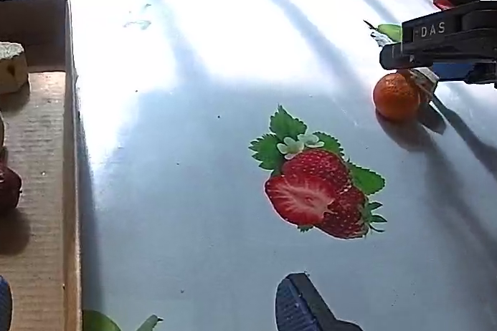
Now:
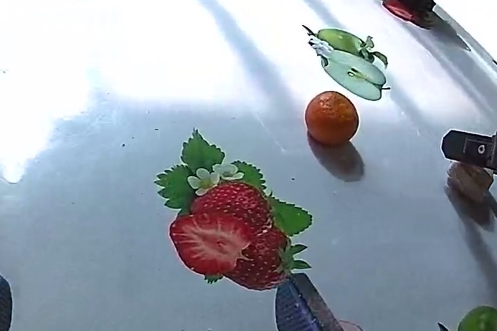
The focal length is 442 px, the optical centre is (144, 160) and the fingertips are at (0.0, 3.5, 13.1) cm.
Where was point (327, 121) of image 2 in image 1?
[393, 99]
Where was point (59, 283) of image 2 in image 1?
[168, 231]
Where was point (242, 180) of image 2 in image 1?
[323, 148]
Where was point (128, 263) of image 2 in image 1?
[230, 214]
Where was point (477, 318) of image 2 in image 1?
out of view
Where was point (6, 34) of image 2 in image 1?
[96, 25]
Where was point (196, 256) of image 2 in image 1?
[289, 209]
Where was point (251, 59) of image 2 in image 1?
[322, 48]
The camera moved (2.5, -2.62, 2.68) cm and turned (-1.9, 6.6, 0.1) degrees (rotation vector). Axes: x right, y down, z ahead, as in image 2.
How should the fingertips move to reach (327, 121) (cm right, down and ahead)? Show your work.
Match in image 1: (393, 99)
Lens distortion: too large to triangulate
Depth ≈ 23.5 cm
Right of the camera ≈ 10.4 cm
Down from the camera ≈ -2.2 cm
From the fingertips = (right, down, depth) - fingertips = (10.4, -2.2, 23.5) - (0.0, 3.5, 13.1) = (10.4, -5.7, 10.4) cm
Between the fingers? no
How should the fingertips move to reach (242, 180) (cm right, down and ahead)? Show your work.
Match in image 1: (323, 148)
Lens distortion: significant, but it mostly cancels in the depth
Corrected for the turn = (323, 148) rotated by (1.9, -6.6, -0.1) degrees = (266, 134)
Disparity in y = 134 - 180 = -46 px
Pixels from centre = 134 - 160 = -26 px
Depth = (focal length * move down - pixels from centre * move ahead) / disparity = (442 * (-2.62) - (-26) * 2.68) / (-46) = (-1158.04 - (-69.68)) / (-46) = -1088.36 / (-46) = 23.7 cm
Right of the camera = (x - centre x) * depth / focal length = (242 - 144) * 23.7 / 442 = 5.3 cm
Down from the camera = (y - centre y) * depth / focal length = (180 - 160) * 23.7 / 442 = 1.1 cm
From the fingertips = (right, down, depth) - fingertips = (5.3, 1.1, 23.7) - (0.0, 3.5, 13.1) = (5.3, -2.4, 10.6) cm
Between the fingers? no
